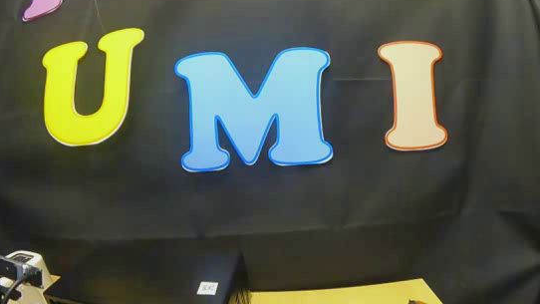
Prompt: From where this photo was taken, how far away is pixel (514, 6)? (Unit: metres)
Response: It's about 0.580 m away.

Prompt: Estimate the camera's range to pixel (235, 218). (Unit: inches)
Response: The camera is 28.6 in from pixel (235, 218).

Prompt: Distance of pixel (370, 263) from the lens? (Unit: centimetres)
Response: 71.9 cm.

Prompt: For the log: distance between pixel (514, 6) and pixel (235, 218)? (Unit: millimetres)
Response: Best guess: 971 mm.

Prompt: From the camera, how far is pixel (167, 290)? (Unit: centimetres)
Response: Looks like 45.1 cm.

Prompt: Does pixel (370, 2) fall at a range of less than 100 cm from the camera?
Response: yes

